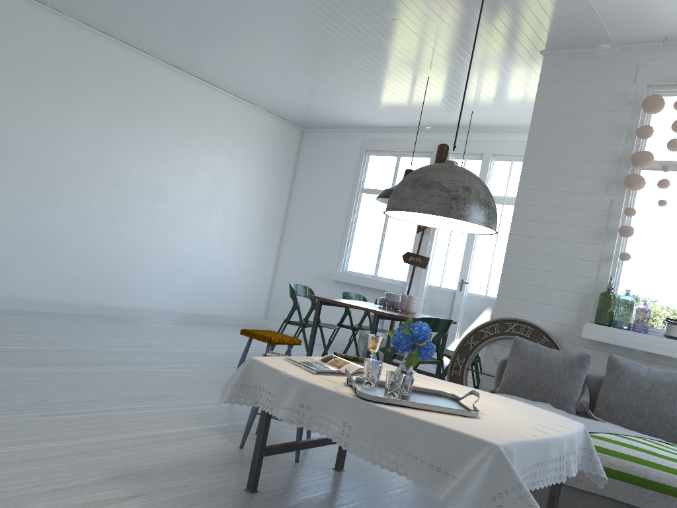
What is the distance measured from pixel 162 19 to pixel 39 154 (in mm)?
2256

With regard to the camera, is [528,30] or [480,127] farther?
[480,127]

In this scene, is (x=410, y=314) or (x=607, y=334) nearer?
(x=607, y=334)

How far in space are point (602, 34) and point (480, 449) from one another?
13.9 ft

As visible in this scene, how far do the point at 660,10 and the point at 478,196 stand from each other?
2.92 metres

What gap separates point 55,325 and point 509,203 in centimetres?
601

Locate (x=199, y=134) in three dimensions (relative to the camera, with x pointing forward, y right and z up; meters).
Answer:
(8.99, -2.12, 1.99)

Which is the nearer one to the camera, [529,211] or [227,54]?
[529,211]

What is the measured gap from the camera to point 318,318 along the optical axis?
639 centimetres

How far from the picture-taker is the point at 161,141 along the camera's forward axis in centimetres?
849

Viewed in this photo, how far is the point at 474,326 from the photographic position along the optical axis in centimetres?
823

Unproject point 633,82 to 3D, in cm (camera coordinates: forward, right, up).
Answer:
(508, 255, 158)

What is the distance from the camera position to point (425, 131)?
909 cm

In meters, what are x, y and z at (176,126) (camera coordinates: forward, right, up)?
(8.64, -2.38, 2.03)

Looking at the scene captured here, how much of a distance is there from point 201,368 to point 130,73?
14.4ft

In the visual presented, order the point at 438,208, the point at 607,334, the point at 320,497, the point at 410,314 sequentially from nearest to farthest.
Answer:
1. the point at 438,208
2. the point at 320,497
3. the point at 607,334
4. the point at 410,314

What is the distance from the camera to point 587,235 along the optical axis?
515 centimetres

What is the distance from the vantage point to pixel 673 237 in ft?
15.7

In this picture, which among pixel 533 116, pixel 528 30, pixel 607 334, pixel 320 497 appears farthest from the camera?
pixel 533 116

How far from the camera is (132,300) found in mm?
8499

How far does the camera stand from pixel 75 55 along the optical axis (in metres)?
7.36

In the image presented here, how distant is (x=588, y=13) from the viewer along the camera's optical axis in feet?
15.5

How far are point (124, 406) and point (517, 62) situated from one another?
16.0ft
